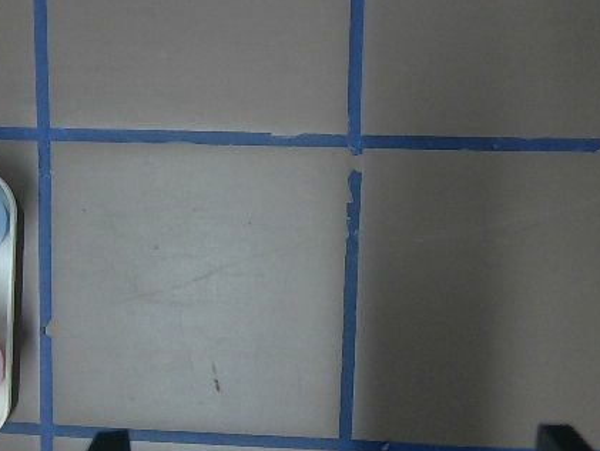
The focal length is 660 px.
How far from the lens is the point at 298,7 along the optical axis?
0.48 m

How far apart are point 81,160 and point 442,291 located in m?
0.30

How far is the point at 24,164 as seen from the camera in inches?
20.07

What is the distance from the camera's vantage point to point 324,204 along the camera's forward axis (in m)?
0.51

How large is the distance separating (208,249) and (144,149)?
0.301ft

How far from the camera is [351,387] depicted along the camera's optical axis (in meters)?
0.53

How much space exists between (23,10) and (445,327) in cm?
40.4

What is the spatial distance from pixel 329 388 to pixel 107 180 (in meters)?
0.24

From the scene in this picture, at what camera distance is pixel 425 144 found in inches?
19.54

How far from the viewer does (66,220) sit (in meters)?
0.52

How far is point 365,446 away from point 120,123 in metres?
0.32

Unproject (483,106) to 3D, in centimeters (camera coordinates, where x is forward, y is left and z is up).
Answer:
(49.1, -13.6, 8.8)

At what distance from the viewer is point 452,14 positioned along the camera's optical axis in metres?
0.48

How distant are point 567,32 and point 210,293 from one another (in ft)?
1.08

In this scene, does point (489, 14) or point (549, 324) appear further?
point (549, 324)

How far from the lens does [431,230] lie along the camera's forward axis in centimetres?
50.6

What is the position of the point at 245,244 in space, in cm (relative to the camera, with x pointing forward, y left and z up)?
(51.2, 4.2, -1.5)

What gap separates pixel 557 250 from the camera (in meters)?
0.50

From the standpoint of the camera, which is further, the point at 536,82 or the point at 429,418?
the point at 429,418

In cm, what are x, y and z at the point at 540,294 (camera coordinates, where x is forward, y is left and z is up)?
(50.9, -18.2, -5.2)
